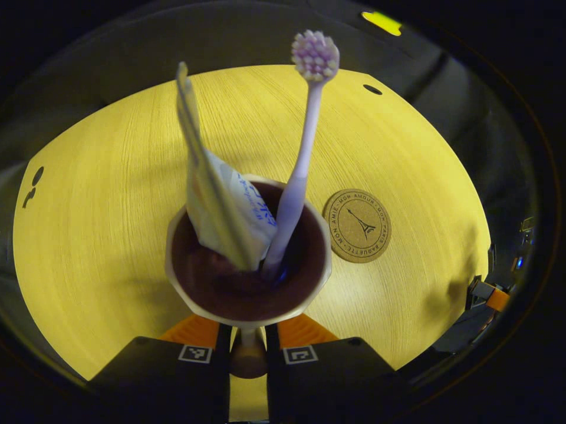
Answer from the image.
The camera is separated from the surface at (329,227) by 0.21 m.
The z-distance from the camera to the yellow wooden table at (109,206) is 0.16 m.
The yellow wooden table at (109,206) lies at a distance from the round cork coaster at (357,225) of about 0.31 m.
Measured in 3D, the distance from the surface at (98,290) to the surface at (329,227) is 0.30 m.
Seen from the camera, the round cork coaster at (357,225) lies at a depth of 0.22 m.
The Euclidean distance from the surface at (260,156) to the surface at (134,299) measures 0.25 m.
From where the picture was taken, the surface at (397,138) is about 0.30 m away.
